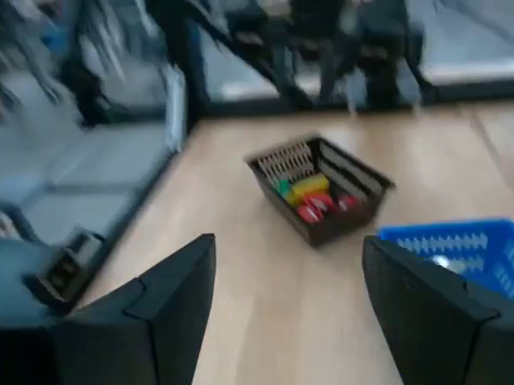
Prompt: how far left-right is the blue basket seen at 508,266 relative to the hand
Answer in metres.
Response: Around 0.199 m to the right.

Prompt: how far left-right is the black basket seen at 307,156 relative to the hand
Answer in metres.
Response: Around 0.054 m to the right.

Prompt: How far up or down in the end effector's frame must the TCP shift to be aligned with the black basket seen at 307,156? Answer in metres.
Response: The gripper should go 0.066 m down.

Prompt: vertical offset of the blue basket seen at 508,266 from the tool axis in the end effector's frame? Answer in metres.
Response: It's 0.106 m down in the gripper's frame.

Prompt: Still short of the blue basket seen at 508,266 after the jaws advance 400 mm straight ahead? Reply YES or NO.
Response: NO

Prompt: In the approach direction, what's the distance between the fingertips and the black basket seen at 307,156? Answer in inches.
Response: 14.4 in along the approach axis.

